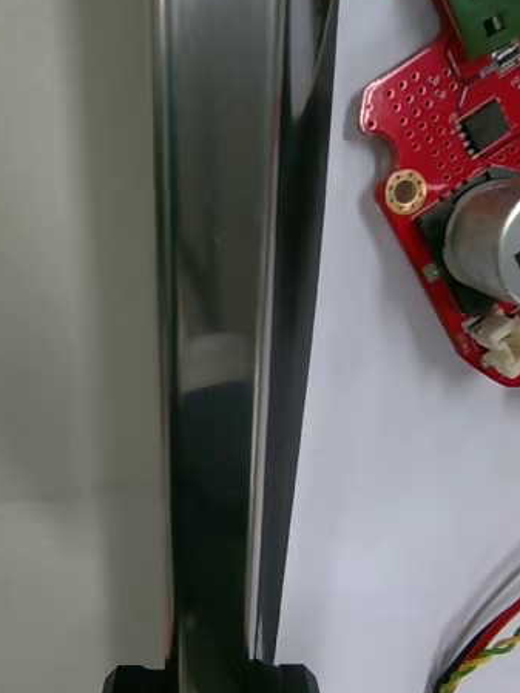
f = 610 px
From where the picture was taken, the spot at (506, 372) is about 11.8 cm away.
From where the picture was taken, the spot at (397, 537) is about 13.0 cm away.
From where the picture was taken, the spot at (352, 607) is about 13.5 cm away.
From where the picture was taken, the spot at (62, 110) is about 8.3 cm away.
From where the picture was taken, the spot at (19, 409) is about 9.7 cm away.
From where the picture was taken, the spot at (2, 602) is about 11.1 cm away.
